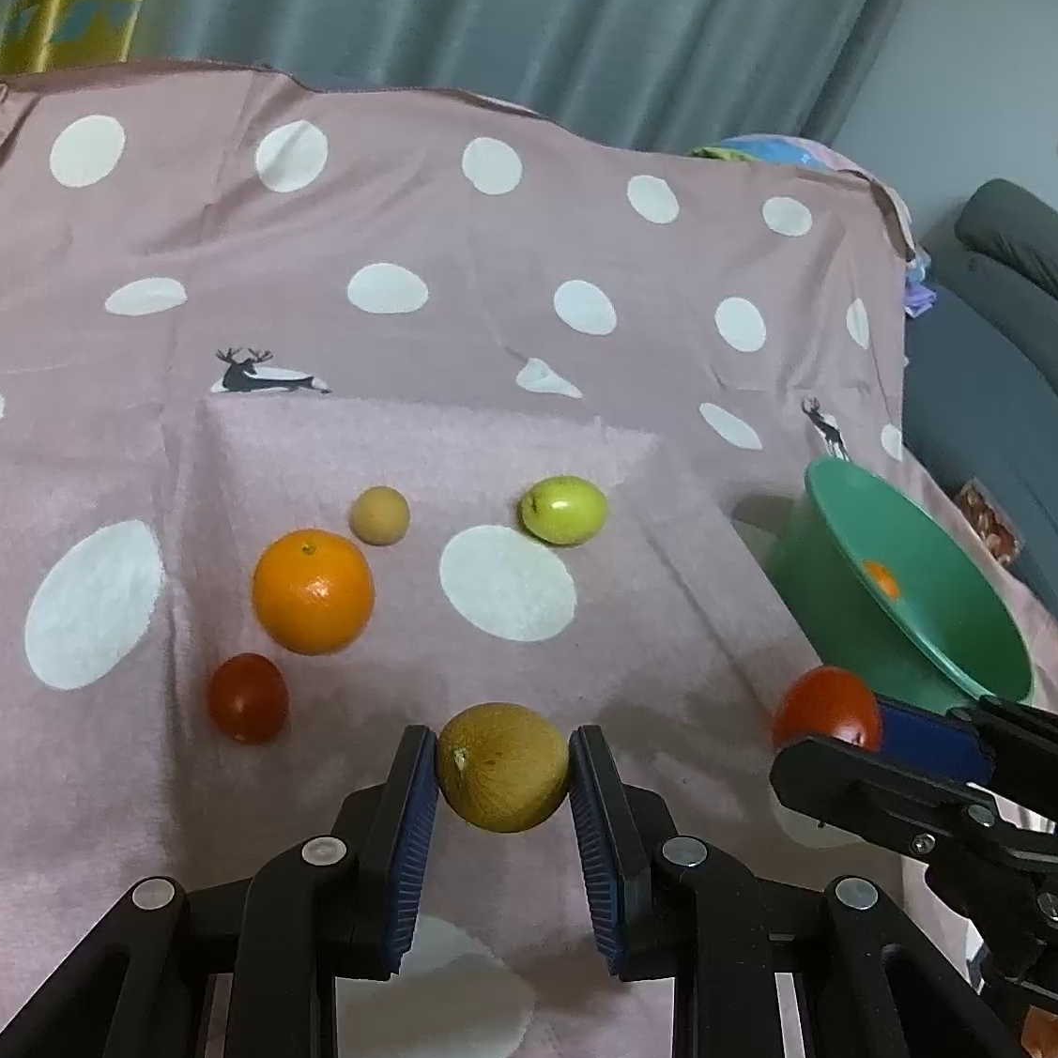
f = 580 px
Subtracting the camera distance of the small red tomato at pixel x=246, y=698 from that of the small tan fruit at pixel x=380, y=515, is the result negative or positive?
positive
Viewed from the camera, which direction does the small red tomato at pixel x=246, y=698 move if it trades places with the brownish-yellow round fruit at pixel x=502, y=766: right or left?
right
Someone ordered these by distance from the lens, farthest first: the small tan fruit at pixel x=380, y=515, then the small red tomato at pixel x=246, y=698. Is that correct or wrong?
correct
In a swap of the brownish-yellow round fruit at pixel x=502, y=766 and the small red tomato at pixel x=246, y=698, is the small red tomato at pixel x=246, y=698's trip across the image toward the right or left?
right
